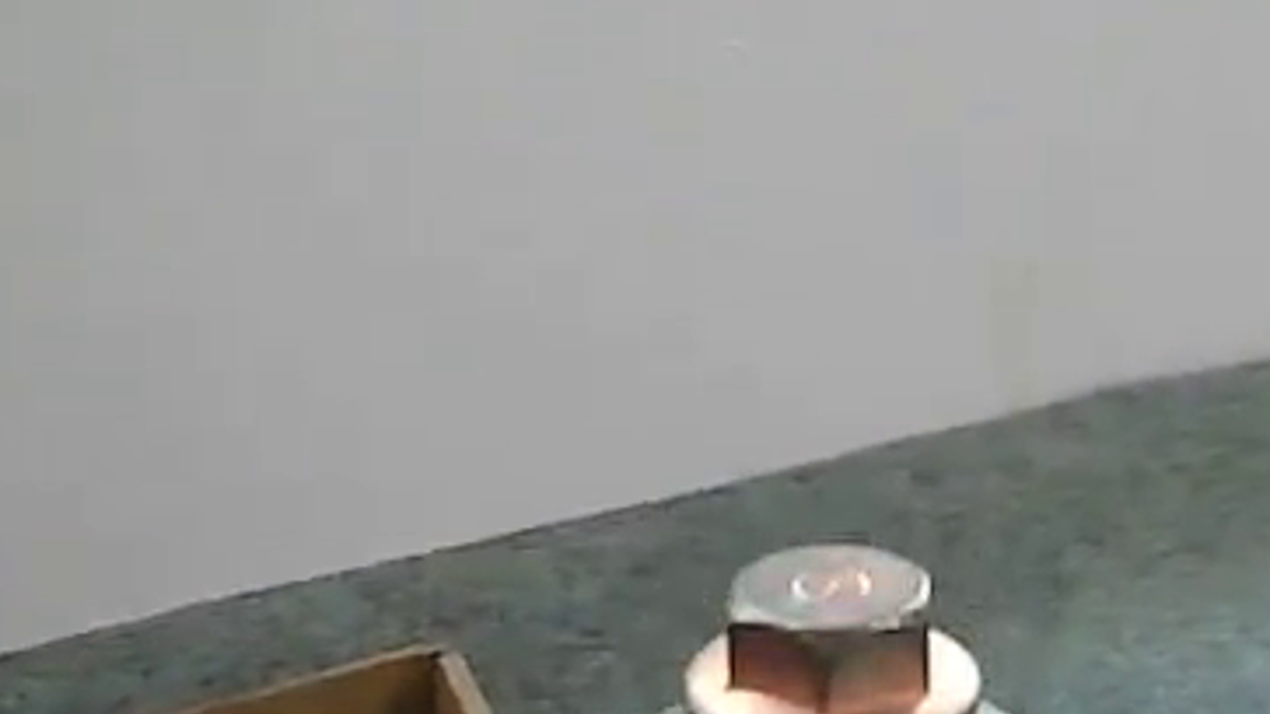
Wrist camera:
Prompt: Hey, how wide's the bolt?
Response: 1.5 cm

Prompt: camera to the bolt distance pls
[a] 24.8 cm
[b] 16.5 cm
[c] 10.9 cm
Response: [c] 10.9 cm

